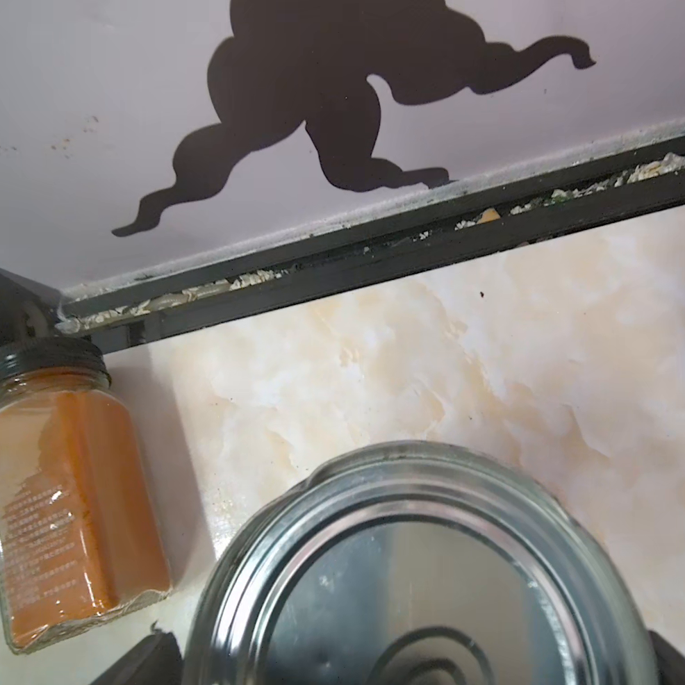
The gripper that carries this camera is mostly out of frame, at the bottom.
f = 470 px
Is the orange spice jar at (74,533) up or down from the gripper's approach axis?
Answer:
Down.
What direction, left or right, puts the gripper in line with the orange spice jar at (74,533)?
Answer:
Left.
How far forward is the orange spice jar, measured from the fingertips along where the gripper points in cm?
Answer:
6.7 centimeters.
